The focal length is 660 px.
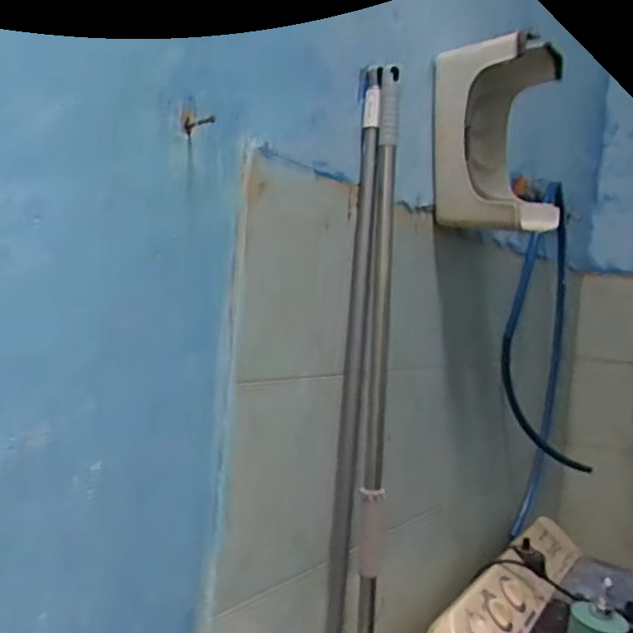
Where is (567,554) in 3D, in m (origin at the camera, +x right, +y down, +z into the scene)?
(0.561, 0.533, 1.482)

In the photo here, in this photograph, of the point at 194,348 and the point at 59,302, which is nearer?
the point at 59,302

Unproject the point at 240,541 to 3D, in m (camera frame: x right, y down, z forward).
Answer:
(-0.082, 0.245, 0.720)

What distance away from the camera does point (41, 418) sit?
52.9cm

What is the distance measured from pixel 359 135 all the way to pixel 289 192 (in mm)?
180

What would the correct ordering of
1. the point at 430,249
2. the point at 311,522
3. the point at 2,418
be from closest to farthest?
the point at 2,418 → the point at 311,522 → the point at 430,249

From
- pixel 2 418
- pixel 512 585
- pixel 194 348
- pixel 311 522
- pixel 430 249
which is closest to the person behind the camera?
pixel 2 418

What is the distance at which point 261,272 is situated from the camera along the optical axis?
72.4 cm

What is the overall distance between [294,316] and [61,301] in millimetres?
303

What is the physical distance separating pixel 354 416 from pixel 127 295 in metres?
0.390

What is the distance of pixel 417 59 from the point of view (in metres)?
1.002

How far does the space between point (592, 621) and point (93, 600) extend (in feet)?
2.557

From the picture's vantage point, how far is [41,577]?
539mm

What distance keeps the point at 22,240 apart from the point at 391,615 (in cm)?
82.4

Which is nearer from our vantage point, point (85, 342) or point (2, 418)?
point (2, 418)

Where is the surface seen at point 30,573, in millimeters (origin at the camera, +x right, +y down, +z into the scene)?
(-229, 206, 531)

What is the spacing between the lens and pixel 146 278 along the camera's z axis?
607 millimetres

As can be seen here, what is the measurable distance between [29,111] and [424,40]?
704 millimetres

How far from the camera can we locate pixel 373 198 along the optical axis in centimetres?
86.8

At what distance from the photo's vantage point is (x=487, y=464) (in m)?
1.376

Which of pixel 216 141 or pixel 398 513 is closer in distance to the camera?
pixel 216 141

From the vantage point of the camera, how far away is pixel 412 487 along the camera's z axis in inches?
44.59

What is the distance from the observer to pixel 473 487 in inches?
52.10
